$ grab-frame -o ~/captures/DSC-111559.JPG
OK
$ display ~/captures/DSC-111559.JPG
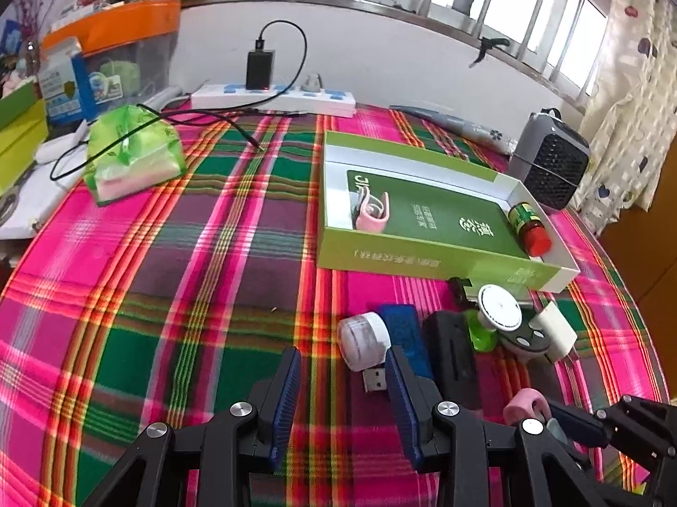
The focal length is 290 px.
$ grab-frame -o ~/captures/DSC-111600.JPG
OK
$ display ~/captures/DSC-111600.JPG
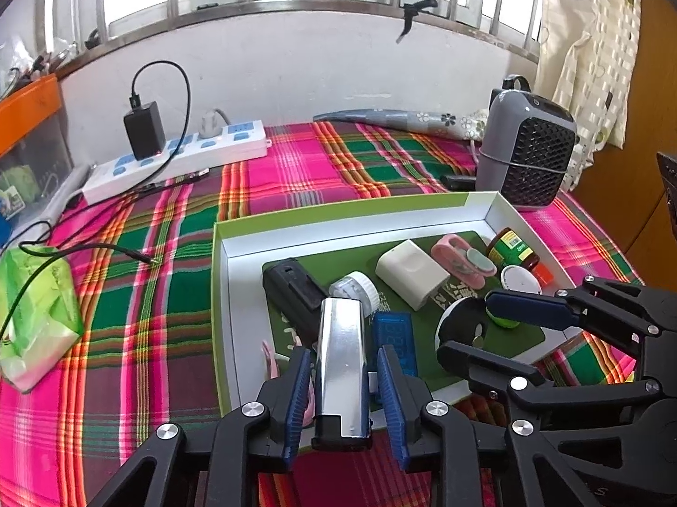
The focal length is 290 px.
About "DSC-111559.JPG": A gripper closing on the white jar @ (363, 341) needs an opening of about 25 millimetres.
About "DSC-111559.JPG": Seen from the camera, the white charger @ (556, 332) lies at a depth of 166 millimetres.
